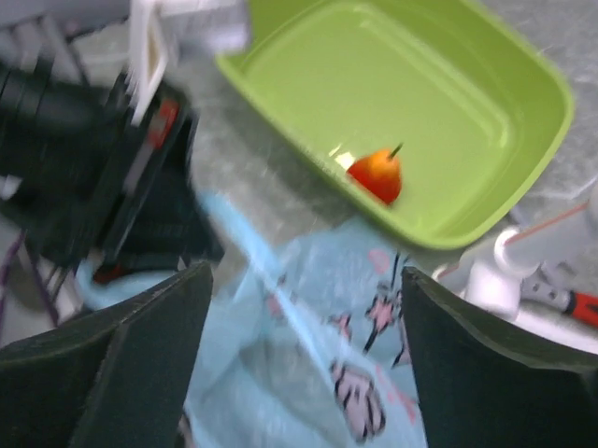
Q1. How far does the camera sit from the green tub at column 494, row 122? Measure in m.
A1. 0.500

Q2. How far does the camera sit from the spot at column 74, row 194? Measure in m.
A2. 0.209

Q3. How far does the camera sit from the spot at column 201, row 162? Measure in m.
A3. 0.462

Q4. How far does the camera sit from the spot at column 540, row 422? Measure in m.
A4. 0.055

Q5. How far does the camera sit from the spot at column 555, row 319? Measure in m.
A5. 0.439

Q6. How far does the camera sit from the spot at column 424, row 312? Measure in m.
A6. 0.112

